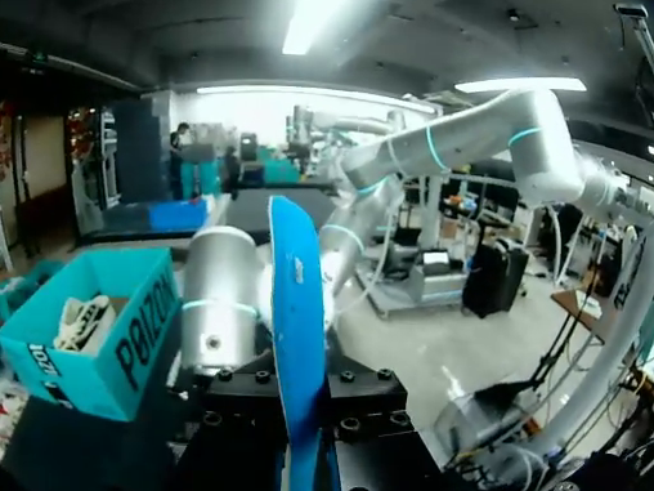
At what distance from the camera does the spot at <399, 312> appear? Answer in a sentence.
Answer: The scene depth at the spot at <399, 312> is 2.00 meters.
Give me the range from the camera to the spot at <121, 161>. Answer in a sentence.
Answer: The range from the camera to the spot at <121, 161> is 1.32 meters.
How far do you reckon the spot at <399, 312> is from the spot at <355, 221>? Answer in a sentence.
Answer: The distance separating the spot at <399, 312> and the spot at <355, 221> is roughly 1.65 meters.
